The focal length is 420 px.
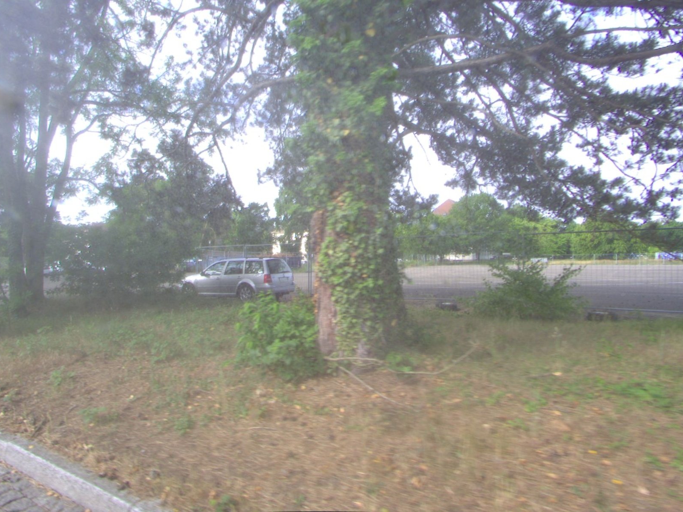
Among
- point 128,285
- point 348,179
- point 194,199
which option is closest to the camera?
point 348,179

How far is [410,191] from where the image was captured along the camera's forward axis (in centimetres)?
1144

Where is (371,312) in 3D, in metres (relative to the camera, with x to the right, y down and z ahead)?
(0.28, 0.52, 3.98)

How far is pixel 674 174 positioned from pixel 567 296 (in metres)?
2.77

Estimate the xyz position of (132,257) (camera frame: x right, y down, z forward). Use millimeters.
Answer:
(-4953, 32, 9667)

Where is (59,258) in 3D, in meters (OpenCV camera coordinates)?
(-6.47, 0.06, 9.23)

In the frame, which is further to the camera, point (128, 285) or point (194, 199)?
point (194, 199)

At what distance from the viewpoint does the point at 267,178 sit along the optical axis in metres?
12.8

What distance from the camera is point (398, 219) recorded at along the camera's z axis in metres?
4.31

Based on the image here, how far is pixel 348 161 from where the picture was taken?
380cm

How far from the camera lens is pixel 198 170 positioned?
9982mm

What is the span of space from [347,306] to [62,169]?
1168 cm

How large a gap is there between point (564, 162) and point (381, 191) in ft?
23.1

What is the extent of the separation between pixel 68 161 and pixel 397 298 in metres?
11.4

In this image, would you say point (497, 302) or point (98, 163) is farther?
point (98, 163)

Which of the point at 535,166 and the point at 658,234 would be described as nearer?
the point at 658,234

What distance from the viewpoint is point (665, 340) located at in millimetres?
6051

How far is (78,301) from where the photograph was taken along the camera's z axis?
11116 millimetres

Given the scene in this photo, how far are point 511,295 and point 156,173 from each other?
8769 millimetres

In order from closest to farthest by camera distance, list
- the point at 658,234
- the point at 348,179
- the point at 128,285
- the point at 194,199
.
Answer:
the point at 348,179, the point at 658,234, the point at 128,285, the point at 194,199

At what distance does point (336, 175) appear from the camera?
12.9ft

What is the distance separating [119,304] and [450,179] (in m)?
10.2

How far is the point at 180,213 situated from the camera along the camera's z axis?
1071cm
